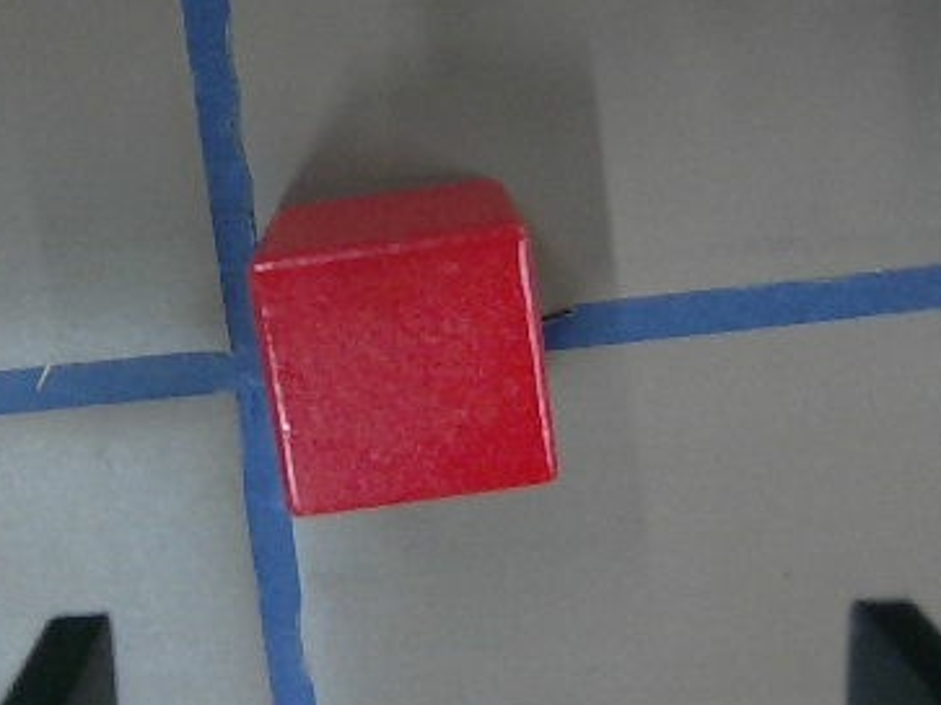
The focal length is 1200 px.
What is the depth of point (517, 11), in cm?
24.5
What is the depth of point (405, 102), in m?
0.25
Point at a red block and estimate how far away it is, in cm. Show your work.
Position in the image: (397, 314)
Edge pixels: (265, 366), (537, 328)
Apparent size = sqrt((537 - 265)**2 + (366 - 328)**2) = 275 px
Physical size ~ 4.8 cm
Depth = focal length * physical size / apparent size = 1200 * 4.8 / 275 = 20.9 cm
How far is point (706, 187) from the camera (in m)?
0.25
